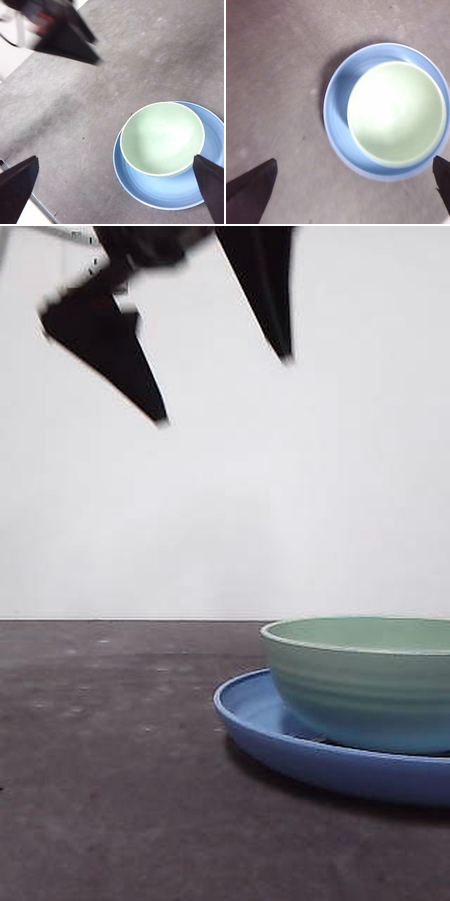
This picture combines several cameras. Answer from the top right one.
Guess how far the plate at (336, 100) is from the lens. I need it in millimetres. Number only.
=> 306
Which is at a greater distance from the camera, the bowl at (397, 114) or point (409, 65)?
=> bowl at (397, 114)
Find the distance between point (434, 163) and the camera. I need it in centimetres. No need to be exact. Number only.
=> 11
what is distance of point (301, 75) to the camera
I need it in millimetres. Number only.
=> 312
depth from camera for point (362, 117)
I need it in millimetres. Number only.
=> 308
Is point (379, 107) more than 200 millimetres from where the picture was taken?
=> Yep.
